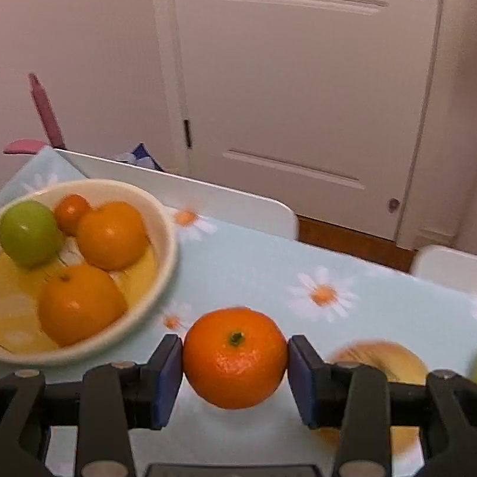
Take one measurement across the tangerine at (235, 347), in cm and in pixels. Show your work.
True size ≈ 3.4 cm
Edges: (235, 307), (235, 409)
Apparent size = 409 - 307 = 102 px
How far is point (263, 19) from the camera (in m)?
1.121
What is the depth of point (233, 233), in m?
0.391
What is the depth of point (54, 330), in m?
0.278
